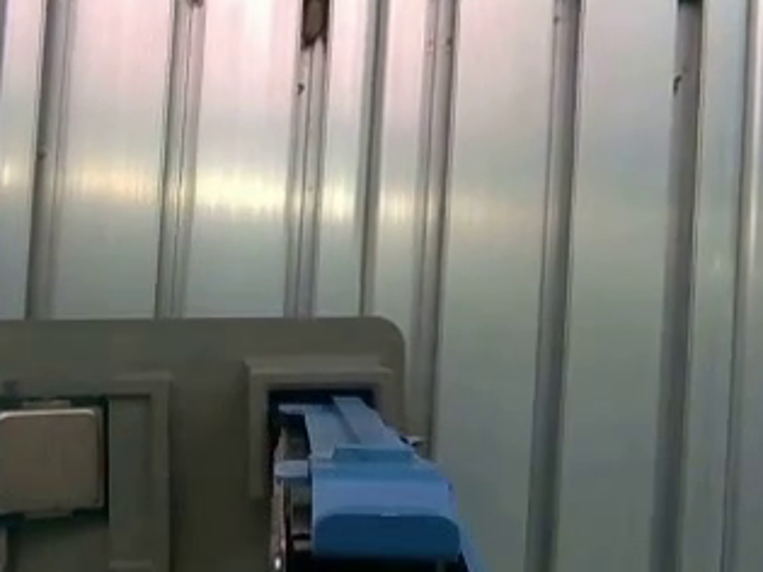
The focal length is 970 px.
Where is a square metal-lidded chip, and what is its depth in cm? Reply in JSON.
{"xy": [39, 459], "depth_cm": 27.7}
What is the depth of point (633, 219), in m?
0.304
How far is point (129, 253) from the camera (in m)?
0.298
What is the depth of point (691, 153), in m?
0.308
